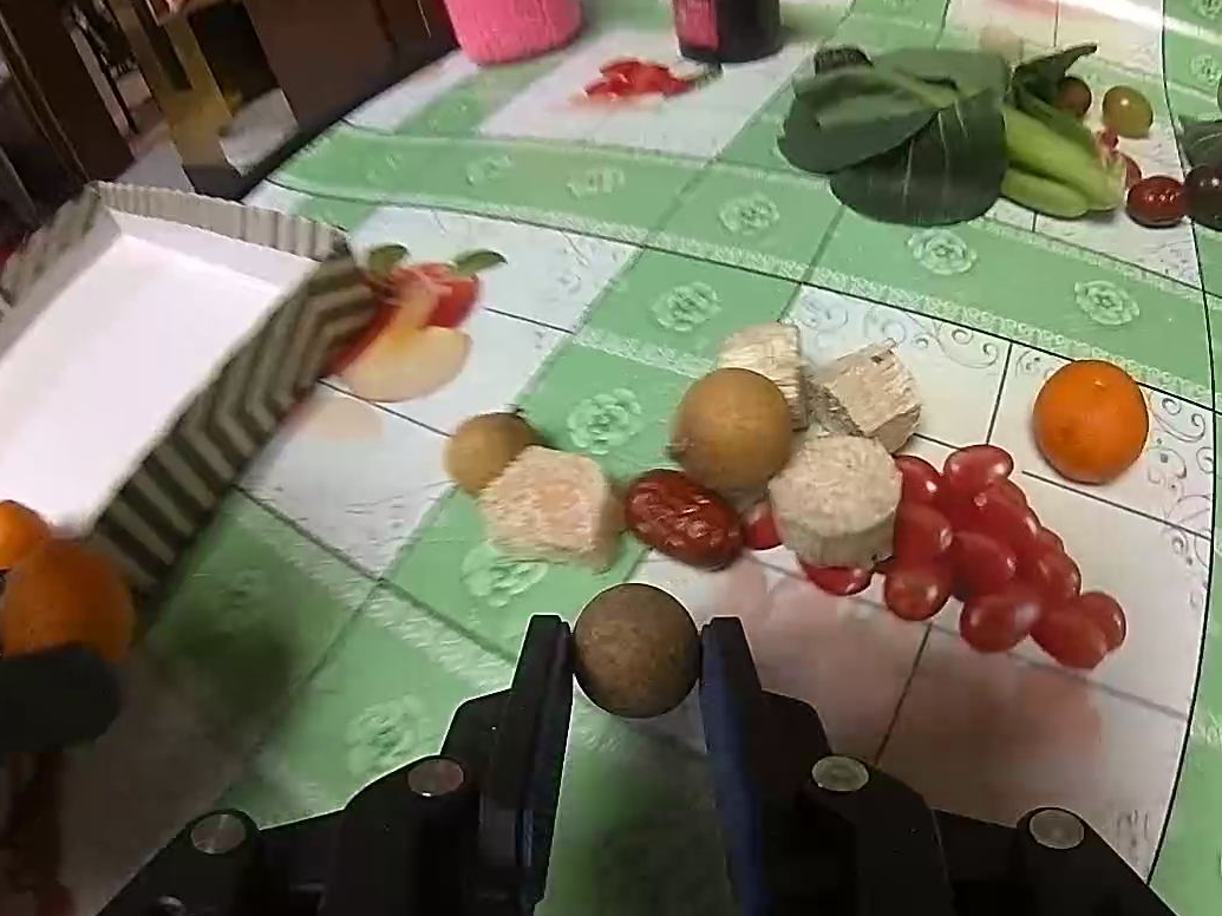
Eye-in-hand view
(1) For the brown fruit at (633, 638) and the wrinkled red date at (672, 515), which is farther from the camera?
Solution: the wrinkled red date
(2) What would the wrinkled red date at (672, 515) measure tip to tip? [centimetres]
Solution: 2.9 centimetres
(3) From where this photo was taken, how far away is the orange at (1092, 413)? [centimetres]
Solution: 14.7 centimetres
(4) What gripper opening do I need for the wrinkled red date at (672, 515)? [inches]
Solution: 0.7 inches
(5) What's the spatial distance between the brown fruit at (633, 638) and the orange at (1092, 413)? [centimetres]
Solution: 12.0 centimetres
